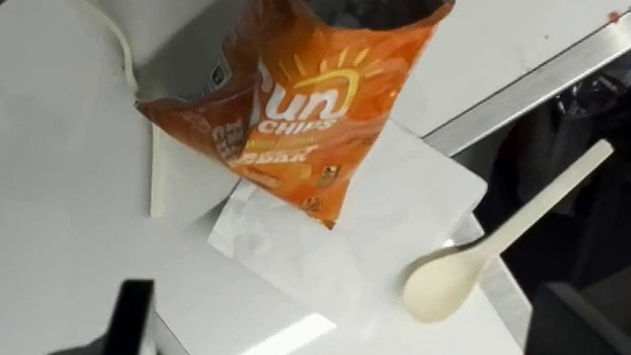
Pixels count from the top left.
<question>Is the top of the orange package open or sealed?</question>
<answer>It is open.</answer>
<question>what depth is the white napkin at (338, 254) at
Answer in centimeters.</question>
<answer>42.5 cm</answer>
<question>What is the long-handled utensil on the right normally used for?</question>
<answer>It is used for scooping, stirring or eating food.</answer>
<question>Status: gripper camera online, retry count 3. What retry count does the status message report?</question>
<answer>3</answer>
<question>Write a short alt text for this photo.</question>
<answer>An orange Sun Chips bag and a pale spoon on a white surface with a white napkin.</answer>
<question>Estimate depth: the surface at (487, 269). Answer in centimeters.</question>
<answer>42.7 cm</answer>
